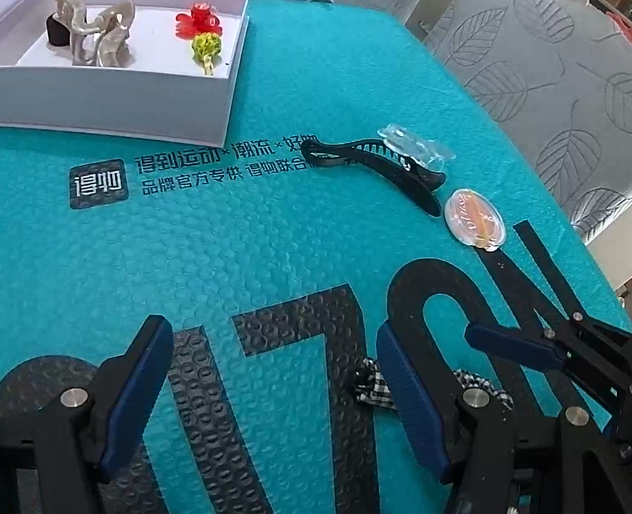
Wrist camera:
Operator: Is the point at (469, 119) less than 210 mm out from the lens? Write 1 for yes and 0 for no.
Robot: 0
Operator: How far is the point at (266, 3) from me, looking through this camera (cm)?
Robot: Approximately 37.7 cm.
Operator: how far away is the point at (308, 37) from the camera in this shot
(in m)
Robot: Approximately 0.360 m.
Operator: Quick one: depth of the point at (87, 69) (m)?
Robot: Approximately 0.178 m.
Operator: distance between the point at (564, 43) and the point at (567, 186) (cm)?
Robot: Approximately 21.2 cm.
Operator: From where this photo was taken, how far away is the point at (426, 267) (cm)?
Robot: Approximately 24.1 cm.
